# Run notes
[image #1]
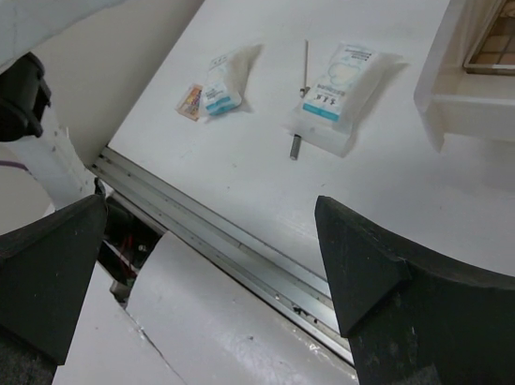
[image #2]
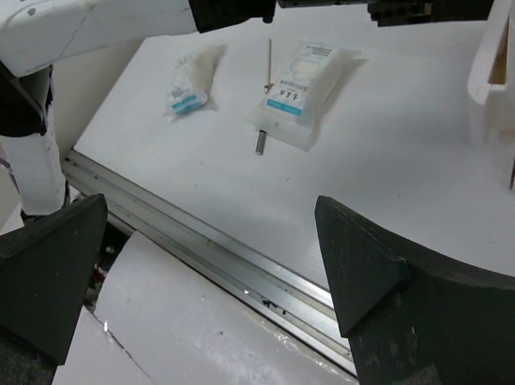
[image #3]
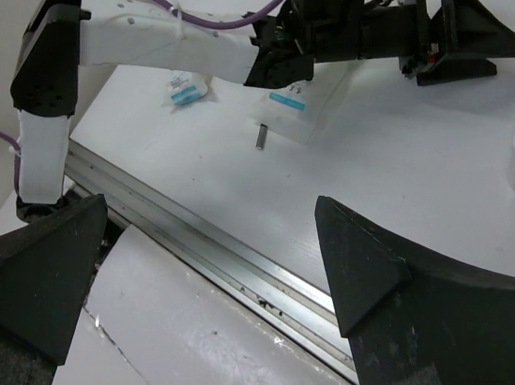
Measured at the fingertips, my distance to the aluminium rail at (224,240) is 0.37 meters.
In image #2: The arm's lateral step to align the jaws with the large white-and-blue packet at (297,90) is 0.11 meters to the right.
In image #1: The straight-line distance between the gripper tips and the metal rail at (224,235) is 0.43 meters.
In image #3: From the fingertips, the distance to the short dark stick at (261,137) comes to 0.41 meters.
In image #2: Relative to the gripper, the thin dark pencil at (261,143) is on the right.
